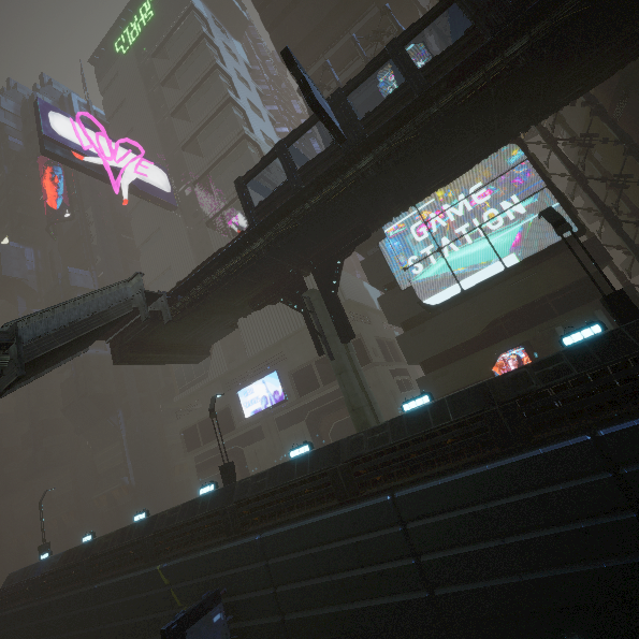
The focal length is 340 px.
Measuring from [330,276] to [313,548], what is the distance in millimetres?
11669

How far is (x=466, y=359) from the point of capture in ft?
66.7

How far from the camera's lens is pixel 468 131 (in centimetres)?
1383

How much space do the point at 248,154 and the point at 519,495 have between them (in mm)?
39566

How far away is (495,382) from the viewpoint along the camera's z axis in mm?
11046

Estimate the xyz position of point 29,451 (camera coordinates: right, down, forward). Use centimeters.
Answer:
(-4089, 1867, 4901)

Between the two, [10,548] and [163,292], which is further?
[10,548]

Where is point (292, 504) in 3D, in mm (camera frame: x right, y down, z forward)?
(-1046, 7301, 13537)

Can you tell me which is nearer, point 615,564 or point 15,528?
point 615,564

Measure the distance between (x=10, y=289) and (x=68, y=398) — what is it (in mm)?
24499

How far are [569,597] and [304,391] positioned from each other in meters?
23.7

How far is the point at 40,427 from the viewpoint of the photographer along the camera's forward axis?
47026 mm

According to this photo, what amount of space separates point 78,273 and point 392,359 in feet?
147

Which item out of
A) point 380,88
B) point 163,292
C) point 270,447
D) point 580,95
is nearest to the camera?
point 580,95

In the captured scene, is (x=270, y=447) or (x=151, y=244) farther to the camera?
(x=151, y=244)

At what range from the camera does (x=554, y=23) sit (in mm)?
11127

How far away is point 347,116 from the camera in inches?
562

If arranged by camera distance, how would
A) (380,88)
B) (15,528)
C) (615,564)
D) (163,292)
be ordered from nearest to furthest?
(615,564) → (163,292) → (380,88) → (15,528)

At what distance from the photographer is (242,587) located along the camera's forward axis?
1363cm

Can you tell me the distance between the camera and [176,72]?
46942 millimetres

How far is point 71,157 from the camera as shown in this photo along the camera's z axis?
3317 cm

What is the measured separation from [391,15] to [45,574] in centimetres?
4311

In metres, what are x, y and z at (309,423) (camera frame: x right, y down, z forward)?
(-0.82, 9.17, 30.16)
